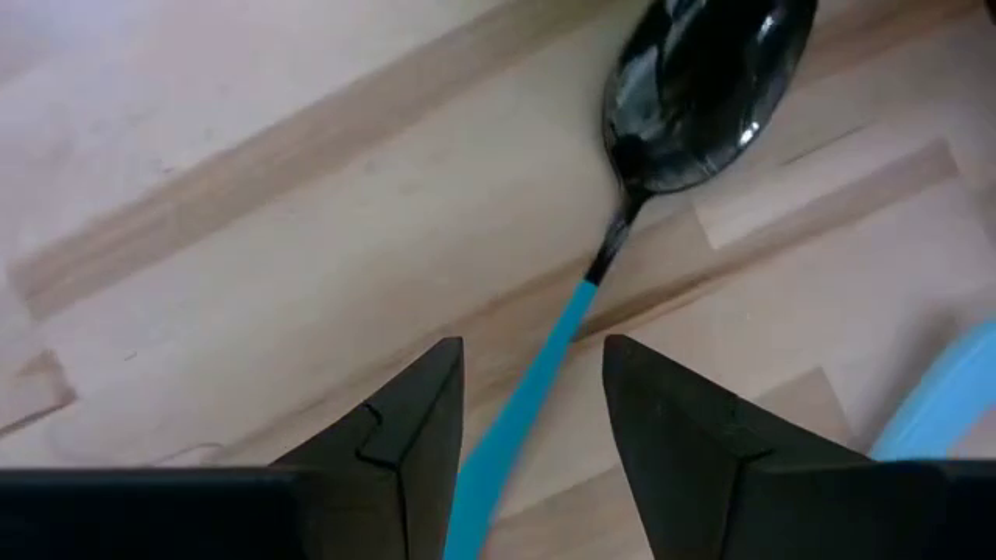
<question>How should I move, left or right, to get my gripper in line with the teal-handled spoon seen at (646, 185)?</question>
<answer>Right</answer>
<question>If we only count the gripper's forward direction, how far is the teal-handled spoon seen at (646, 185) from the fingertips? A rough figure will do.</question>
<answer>~0.05 metres</answer>
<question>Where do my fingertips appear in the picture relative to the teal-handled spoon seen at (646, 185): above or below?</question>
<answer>Below</answer>
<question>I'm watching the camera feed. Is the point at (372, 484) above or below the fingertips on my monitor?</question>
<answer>Below</answer>
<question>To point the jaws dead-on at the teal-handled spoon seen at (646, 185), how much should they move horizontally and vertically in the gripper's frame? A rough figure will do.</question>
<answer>0.03 metres to the right, 0.03 metres up</answer>
